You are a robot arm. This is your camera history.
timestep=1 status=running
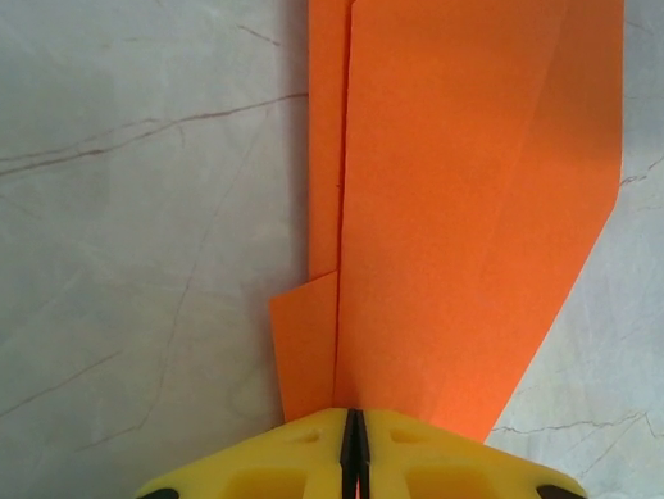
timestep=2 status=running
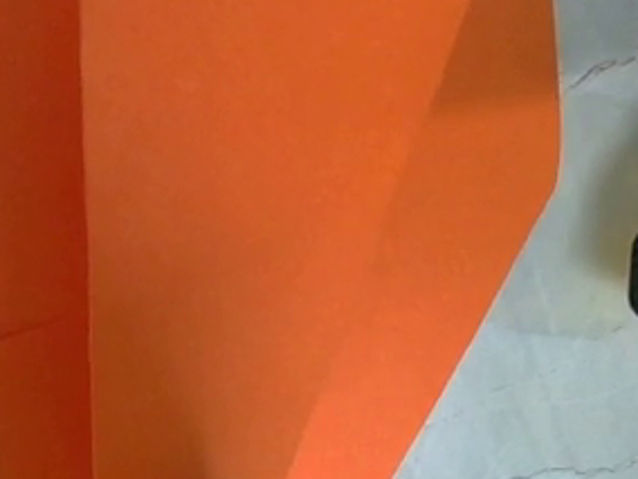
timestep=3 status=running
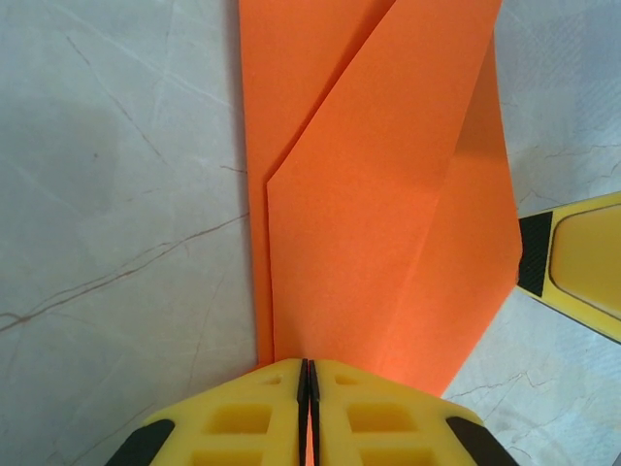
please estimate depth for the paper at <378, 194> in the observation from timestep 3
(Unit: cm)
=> 9.9
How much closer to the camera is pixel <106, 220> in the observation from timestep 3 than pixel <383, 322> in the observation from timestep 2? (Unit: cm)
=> 5.5
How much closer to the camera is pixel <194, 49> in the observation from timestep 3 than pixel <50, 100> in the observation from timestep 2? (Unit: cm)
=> 2.3
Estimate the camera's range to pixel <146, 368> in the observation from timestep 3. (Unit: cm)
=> 7.3
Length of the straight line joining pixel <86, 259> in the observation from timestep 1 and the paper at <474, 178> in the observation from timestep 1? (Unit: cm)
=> 7.2
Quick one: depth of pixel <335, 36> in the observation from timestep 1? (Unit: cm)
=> 7.9
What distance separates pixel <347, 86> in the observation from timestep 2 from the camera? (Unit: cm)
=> 9.5
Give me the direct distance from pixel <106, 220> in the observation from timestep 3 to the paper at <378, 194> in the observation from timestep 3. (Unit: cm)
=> 6.4
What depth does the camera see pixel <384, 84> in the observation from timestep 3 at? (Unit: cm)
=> 9.5
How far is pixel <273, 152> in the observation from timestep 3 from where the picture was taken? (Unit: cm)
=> 8.1
